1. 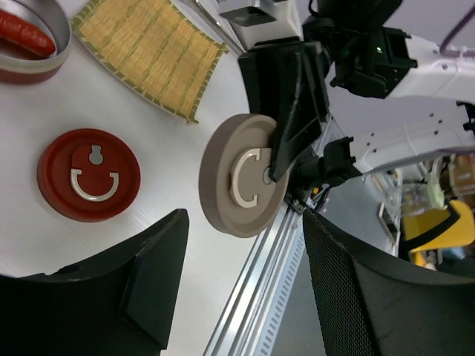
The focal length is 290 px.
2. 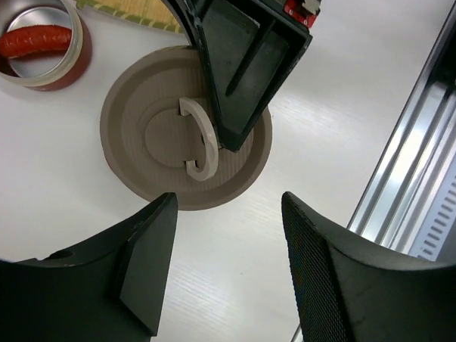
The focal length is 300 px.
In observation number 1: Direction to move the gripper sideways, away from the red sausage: right.
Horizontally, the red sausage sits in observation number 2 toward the left.
